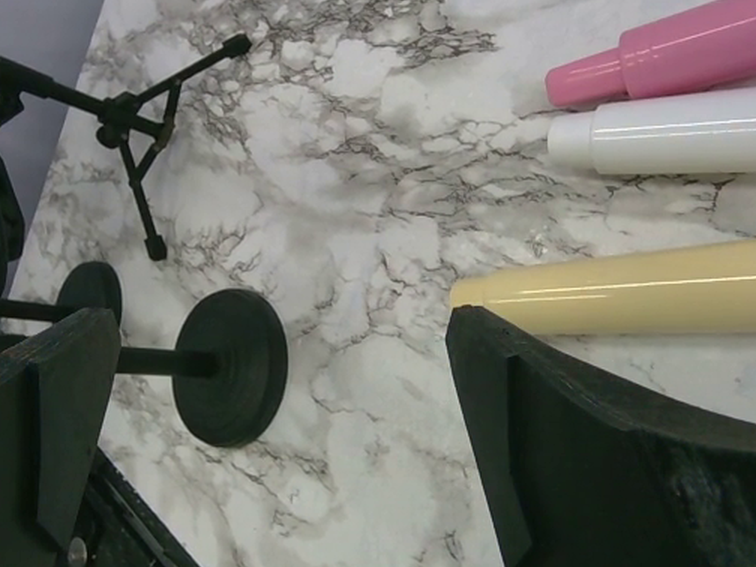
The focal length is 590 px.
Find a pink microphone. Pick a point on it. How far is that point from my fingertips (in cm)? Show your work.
Where the fingertips would meet: pixel (281, 321), depth: about 14.9 cm
Pink microphone: pixel (723, 41), depth: about 22.5 cm
Ahead = object depth - fingertip depth = 22.5 - 14.9 = 7.6 cm
Right of the fingertips: about 16.8 cm
Down from the fingertips: about -9.8 cm
Total distance = sqrt(ahead^2 + right^2 + down^2) = sqrt(7.6^2 + 16.8^2 + (-9.8)^2) = 20.9 cm
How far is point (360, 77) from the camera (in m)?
0.393
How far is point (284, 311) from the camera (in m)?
0.398
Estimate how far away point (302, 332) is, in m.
0.382
